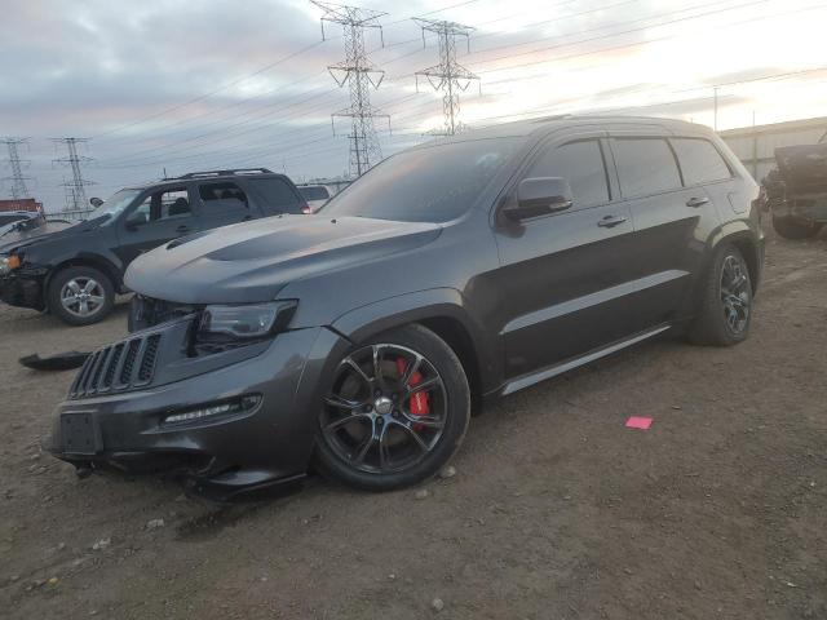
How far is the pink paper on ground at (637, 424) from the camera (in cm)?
362.5
